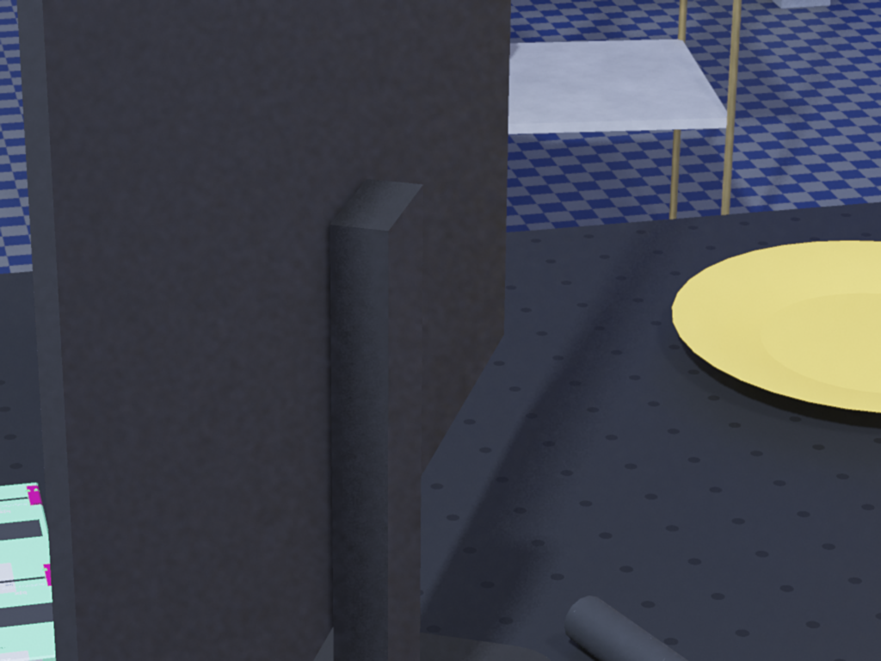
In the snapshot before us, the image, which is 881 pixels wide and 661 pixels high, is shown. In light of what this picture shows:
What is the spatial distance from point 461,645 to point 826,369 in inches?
16.10

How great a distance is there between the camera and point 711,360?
62.39 inches

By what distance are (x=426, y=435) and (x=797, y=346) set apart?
41.7 cm

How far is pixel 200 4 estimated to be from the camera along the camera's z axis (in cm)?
89.3

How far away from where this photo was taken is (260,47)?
3.160 ft

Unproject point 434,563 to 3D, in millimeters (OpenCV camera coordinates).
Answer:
(-3, 123, 1389)

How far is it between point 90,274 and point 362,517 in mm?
330

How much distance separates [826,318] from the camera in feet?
5.509

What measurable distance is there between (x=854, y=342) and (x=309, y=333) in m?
0.656

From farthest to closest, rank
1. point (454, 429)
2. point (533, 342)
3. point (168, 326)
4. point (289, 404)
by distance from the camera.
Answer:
1. point (533, 342)
2. point (454, 429)
3. point (289, 404)
4. point (168, 326)

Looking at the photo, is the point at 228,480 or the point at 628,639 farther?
the point at 628,639

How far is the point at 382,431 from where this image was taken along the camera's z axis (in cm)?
110.8

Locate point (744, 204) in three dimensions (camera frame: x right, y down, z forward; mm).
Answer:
(433, -179, 3729)

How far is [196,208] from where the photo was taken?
0.913 meters

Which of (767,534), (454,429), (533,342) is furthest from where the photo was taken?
(533,342)

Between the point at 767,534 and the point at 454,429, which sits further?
the point at 454,429

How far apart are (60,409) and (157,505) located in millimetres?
105

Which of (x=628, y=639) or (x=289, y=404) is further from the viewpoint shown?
(x=628, y=639)

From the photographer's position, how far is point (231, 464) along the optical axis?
0.985 m

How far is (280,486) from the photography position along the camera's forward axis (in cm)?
105.4

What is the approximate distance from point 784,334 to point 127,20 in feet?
2.925

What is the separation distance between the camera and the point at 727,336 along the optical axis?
5.360ft

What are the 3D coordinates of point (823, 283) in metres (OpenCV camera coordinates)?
(0.252, -0.031, 1.722)
